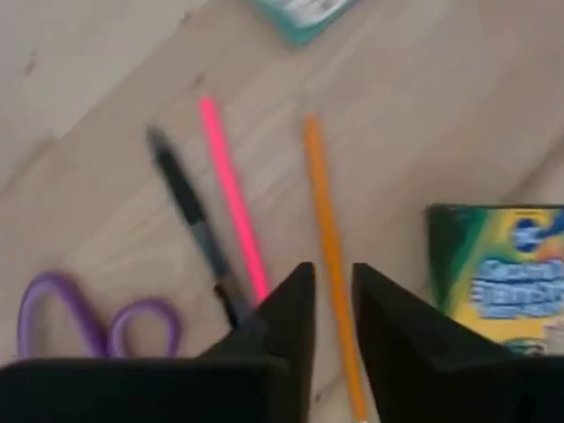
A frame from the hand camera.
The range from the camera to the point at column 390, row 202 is 20 cm.
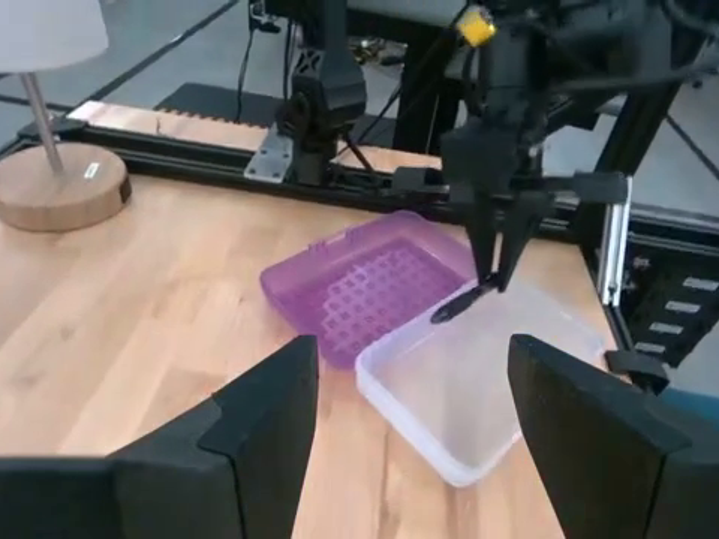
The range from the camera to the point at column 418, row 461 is 37 cm.
